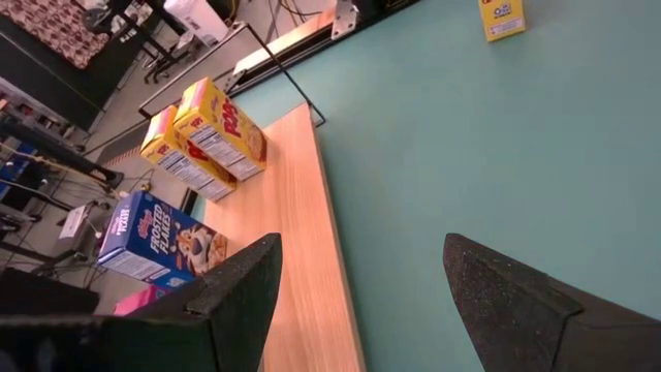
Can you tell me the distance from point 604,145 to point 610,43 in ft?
0.406

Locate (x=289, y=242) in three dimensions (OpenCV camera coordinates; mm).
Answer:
(-47, 57, 360)

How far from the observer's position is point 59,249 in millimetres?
2851

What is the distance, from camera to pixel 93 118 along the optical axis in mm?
4837

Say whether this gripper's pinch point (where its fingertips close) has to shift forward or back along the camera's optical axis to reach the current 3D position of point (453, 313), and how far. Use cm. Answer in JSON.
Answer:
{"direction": "forward", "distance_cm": 16.6}

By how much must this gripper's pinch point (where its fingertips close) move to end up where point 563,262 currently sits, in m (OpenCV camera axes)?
(0.165, 0.037, 0.143)

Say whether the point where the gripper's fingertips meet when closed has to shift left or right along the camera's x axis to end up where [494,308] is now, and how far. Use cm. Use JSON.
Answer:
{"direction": "right", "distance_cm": 2.8}

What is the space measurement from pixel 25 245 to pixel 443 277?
4.618m

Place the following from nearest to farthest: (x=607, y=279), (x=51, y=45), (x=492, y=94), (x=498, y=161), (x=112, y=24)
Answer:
1. (x=607, y=279)
2. (x=498, y=161)
3. (x=492, y=94)
4. (x=112, y=24)
5. (x=51, y=45)

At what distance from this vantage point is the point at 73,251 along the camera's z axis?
2739 millimetres

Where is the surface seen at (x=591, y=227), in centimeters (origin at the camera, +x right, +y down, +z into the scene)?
(19.8, 2.9, 25.5)

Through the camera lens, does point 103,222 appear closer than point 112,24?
Yes

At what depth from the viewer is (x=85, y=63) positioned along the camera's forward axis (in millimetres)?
4780

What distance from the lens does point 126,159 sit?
356.6 centimetres

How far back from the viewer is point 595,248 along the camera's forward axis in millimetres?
247

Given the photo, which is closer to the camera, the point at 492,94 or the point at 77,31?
the point at 492,94

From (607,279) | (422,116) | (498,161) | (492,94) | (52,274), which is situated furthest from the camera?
(52,274)

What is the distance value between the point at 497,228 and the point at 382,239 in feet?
0.361

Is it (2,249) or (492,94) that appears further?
(2,249)

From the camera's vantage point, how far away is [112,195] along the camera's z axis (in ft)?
10.530

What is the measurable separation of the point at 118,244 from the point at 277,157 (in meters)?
0.218

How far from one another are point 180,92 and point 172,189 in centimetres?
249.2

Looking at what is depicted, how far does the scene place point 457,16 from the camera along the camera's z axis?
479 millimetres

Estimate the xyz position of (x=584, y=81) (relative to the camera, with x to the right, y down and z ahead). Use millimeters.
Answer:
(244, -106, 323)

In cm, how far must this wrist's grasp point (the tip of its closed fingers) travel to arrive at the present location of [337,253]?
21.5

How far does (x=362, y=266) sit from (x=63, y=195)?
4173 millimetres

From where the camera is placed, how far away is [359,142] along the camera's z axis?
448mm
